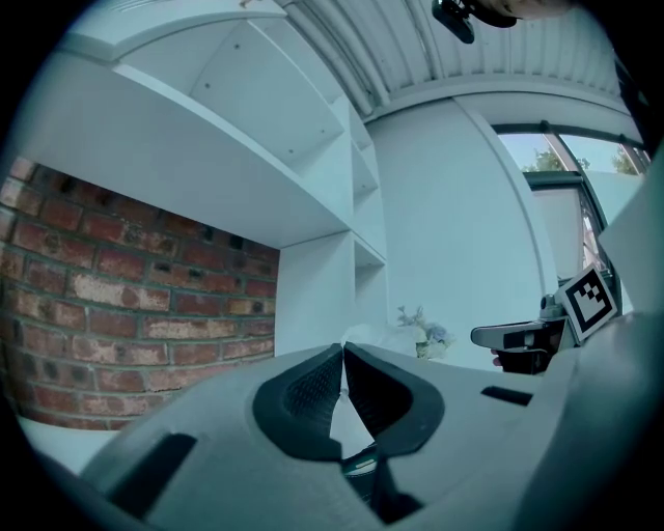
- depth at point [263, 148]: 0.145 metres
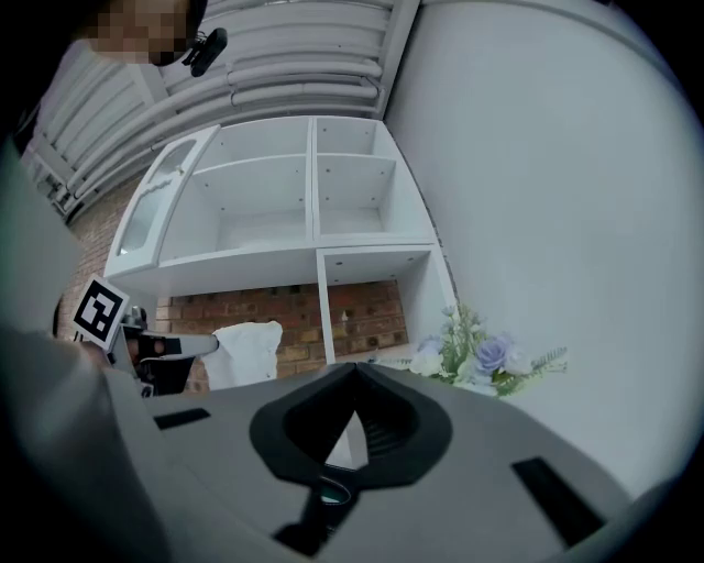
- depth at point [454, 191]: 0.589 metres
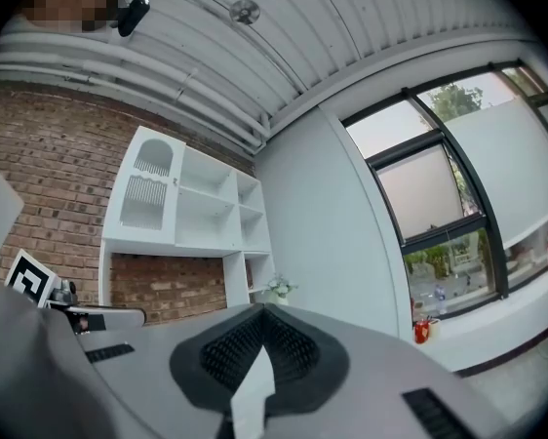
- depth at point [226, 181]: 1.098 metres
